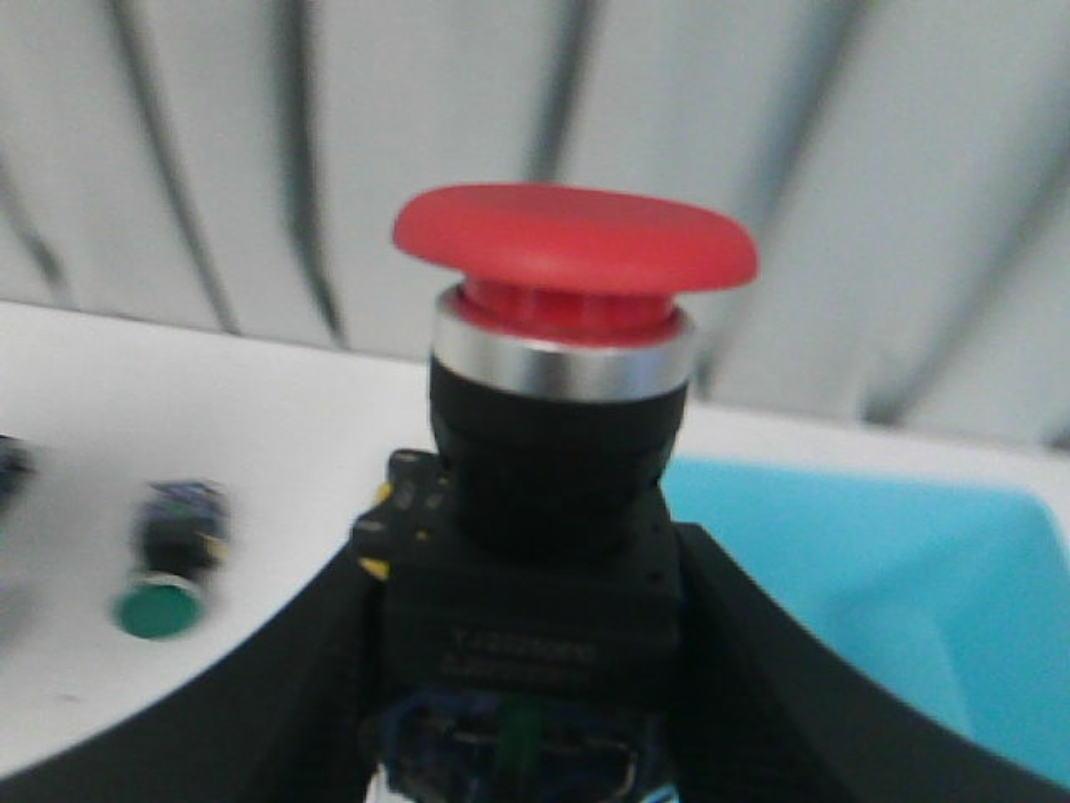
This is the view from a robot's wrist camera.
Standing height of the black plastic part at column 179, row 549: 29 mm.
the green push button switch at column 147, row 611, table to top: 33 mm.
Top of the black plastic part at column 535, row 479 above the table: 323 mm.
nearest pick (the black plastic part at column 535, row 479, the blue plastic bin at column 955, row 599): The black plastic part.
